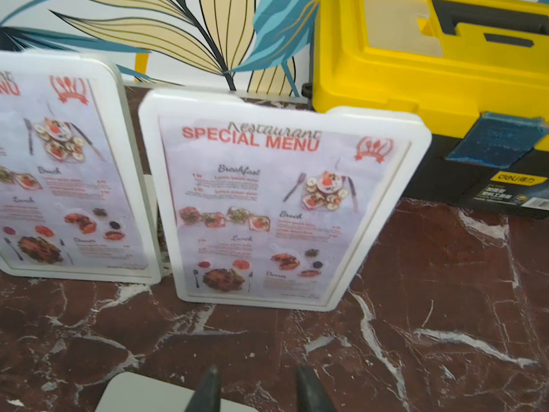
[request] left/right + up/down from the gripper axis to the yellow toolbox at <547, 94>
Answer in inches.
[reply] right 10.0 inches, then up 2.2 inches
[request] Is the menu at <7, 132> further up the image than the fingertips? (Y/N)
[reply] Y
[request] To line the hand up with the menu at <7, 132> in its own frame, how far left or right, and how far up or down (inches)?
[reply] left 7.0 inches, then up 1.5 inches
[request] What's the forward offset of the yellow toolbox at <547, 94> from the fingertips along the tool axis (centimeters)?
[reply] about 21.7 centimeters
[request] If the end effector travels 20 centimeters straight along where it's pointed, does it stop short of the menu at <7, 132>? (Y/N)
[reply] N
